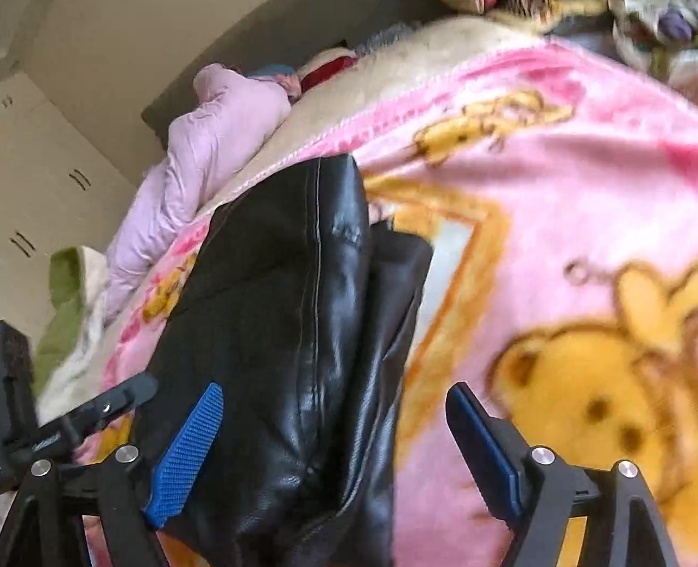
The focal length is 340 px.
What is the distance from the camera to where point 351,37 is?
4.854 ft

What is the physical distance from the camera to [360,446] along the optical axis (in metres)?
0.126

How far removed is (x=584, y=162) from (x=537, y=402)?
0.217 metres

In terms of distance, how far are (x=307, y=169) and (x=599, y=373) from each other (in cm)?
22.1

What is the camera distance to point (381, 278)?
19.7cm

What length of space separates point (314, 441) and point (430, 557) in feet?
0.306

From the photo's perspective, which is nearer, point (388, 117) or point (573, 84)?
point (573, 84)

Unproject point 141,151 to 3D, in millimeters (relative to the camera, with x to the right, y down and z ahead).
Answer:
(-1732, -1146, 2263)

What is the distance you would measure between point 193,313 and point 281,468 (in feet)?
0.515

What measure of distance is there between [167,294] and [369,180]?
1.429 feet

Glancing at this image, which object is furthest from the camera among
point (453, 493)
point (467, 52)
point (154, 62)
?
point (154, 62)

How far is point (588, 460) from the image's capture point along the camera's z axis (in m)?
0.110

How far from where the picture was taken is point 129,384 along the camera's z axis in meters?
0.169

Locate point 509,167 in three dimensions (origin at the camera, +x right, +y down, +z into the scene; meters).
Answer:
(0.152, -0.111, 0.275)

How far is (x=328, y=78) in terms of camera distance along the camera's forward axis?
1.386 meters

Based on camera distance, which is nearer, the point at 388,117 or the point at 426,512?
the point at 426,512

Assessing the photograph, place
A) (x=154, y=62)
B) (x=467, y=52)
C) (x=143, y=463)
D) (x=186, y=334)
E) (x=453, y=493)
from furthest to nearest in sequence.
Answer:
(x=154, y=62) > (x=467, y=52) > (x=186, y=334) > (x=453, y=493) > (x=143, y=463)

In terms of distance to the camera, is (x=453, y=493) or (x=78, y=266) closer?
(x=453, y=493)

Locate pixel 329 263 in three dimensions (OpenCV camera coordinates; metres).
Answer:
(-0.010, -0.011, 0.178)

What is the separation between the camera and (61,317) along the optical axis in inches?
29.46

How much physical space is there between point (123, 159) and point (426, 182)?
304.0 centimetres

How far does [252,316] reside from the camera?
7.33 inches

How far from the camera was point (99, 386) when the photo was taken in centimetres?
57.9
